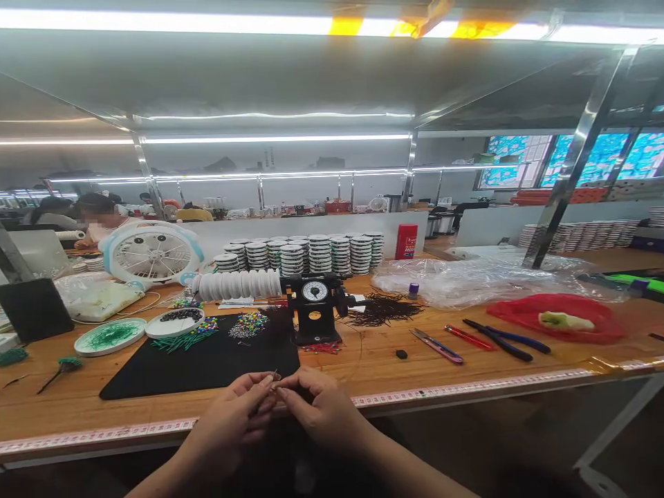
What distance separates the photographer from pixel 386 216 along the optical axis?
0.952 m

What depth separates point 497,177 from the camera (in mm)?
5250

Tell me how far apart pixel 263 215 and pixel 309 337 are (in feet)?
9.080

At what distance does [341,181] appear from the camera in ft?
11.762

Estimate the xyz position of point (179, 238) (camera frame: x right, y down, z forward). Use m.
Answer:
(-0.486, -0.045, 0.630)

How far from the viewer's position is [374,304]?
23.26 inches

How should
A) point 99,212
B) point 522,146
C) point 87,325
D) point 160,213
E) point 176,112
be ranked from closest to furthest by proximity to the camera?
point 87,325 < point 176,112 < point 160,213 < point 99,212 < point 522,146

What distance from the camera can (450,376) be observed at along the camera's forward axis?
0.375 m

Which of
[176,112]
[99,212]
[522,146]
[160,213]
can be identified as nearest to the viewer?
[176,112]

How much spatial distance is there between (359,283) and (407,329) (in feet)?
0.850

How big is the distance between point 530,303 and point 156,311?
92.8cm

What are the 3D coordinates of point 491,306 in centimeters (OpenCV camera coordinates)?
(37.5, 18.3, 58.8)

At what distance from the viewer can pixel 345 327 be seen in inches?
19.10

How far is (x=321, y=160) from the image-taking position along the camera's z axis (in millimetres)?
2863

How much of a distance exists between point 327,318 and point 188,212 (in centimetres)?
232.4

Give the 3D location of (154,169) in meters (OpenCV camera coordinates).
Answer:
(-2.635, -1.582, 2.847)

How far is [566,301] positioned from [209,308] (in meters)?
0.865

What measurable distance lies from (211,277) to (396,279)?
0.513 metres

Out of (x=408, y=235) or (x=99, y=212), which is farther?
(x=99, y=212)

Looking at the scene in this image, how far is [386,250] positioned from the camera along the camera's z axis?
91.0 centimetres

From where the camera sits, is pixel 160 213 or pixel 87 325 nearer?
pixel 87 325

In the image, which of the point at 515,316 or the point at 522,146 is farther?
the point at 522,146

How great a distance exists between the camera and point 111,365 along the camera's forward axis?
33.7cm
